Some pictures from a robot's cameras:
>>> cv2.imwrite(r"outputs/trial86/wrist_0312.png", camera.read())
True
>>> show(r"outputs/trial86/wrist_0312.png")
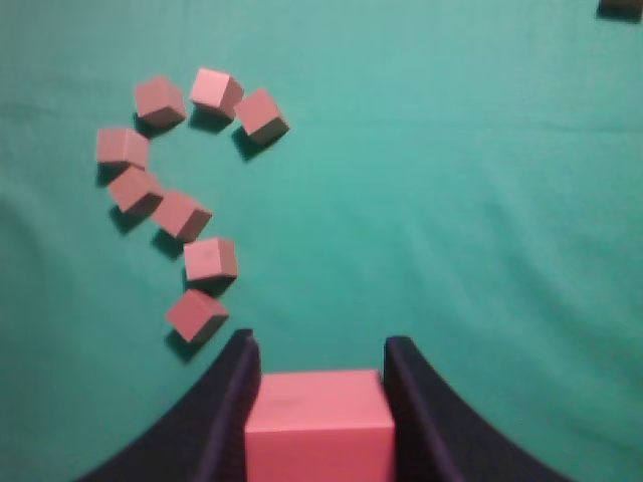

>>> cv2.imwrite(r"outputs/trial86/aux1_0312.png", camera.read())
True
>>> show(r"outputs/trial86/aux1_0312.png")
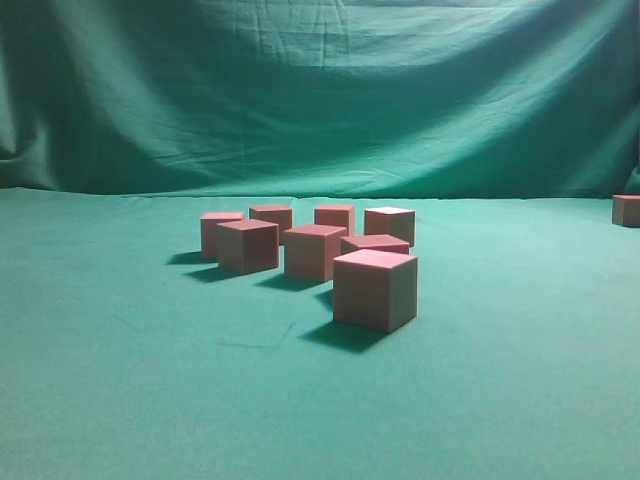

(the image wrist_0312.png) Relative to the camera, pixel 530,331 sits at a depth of 0.346 metres.
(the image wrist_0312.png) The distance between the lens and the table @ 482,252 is 0.364 metres.
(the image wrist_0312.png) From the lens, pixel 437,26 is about 0.403 metres away.
